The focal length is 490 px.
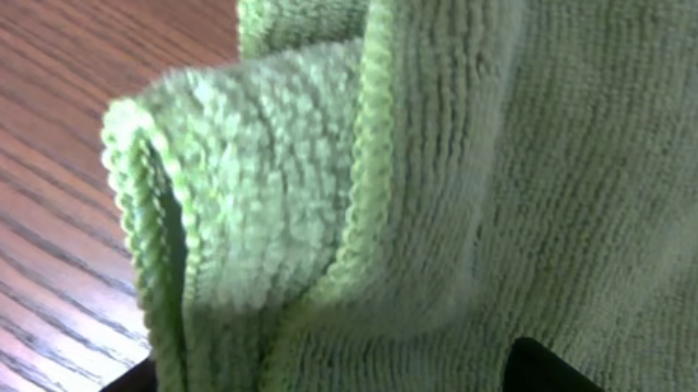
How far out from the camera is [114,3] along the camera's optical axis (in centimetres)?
17.0

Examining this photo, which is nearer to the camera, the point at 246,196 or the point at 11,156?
the point at 246,196

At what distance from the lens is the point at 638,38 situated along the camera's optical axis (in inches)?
4.43

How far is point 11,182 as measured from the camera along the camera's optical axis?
16.8 centimetres

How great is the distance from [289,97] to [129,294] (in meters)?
0.132

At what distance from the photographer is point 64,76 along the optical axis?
0.555ft

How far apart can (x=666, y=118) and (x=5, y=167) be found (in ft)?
0.654

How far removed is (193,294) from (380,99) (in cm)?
3.9

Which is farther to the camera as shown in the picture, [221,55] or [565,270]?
[221,55]

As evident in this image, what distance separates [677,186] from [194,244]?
105 millimetres

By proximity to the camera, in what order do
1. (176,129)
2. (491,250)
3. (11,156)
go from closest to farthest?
(176,129)
(491,250)
(11,156)

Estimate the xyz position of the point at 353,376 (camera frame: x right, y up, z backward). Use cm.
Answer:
(0.1, -3.0, -8.3)

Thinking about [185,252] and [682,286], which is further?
[682,286]

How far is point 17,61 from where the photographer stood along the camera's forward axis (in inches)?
6.61

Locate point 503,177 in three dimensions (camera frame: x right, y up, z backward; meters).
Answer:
(0.033, 0.004, -0.106)

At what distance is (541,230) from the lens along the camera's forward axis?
107mm

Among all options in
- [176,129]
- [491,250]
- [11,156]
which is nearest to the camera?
[176,129]

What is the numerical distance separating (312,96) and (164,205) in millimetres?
26

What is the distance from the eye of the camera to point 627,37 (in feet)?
0.369

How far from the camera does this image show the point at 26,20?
168mm

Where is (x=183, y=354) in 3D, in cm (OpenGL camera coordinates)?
(-2.4, -2.3, -7.1)

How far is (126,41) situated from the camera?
171mm

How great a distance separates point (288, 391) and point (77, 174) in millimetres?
132
